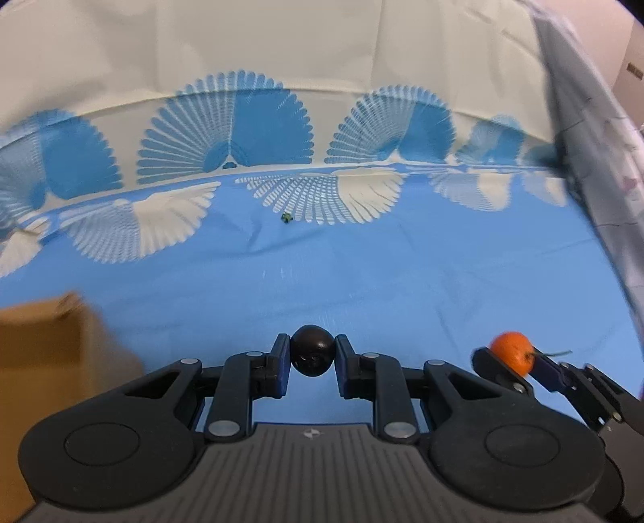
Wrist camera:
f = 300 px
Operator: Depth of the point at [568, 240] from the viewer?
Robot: 47.6 centimetres
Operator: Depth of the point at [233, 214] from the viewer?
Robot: 37.5 centimetres
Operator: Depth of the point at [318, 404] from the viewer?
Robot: 26.4 centimetres
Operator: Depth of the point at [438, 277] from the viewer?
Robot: 37.0 centimetres
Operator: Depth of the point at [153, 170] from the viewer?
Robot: 36.7 centimetres
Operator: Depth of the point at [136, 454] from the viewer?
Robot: 4.5 centimetres
